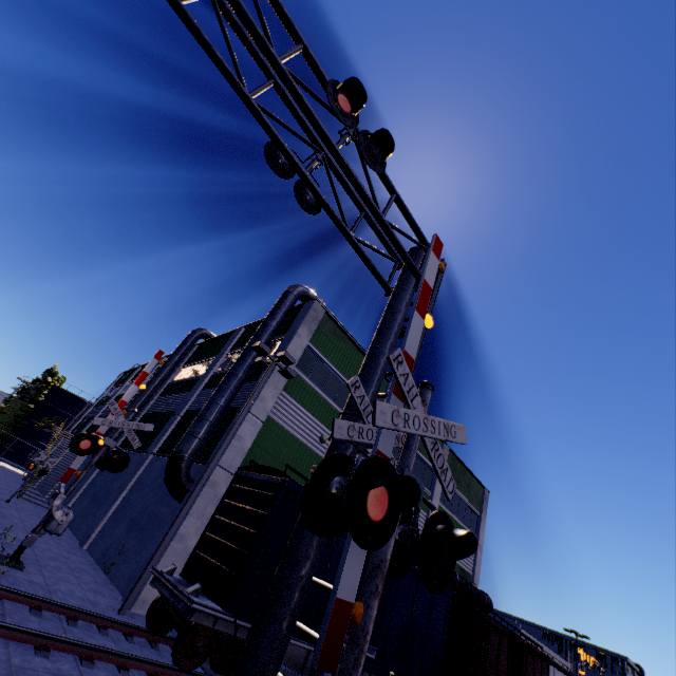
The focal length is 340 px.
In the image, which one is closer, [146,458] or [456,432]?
[456,432]

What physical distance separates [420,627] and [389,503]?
14592 mm

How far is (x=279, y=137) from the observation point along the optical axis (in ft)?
18.4

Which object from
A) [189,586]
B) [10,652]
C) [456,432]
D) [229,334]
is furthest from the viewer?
[229,334]

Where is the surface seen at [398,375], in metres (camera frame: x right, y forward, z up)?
(0.68, 3.77, -0.42)

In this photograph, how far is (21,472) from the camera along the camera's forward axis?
4059cm

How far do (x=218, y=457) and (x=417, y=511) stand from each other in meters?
10.9

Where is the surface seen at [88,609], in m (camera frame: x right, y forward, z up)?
(-6.85, 9.27, -7.46)

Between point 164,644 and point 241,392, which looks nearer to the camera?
point 164,644

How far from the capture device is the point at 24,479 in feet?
62.7

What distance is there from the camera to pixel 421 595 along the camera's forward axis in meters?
13.8

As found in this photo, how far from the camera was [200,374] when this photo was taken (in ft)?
80.8

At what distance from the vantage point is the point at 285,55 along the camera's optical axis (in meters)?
4.93

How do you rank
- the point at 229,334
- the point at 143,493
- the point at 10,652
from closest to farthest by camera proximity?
1. the point at 10,652
2. the point at 143,493
3. the point at 229,334

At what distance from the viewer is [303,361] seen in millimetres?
18328

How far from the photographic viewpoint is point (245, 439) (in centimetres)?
1477

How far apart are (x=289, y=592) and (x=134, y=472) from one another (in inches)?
745

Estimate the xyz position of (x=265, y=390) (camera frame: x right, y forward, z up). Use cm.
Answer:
(-341, 1593, -246)

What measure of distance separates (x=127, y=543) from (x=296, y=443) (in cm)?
809

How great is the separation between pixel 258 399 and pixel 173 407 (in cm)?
1063

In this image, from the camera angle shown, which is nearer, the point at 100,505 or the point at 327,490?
the point at 327,490

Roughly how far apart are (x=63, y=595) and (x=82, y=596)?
826 mm

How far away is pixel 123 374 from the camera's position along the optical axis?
46625 mm
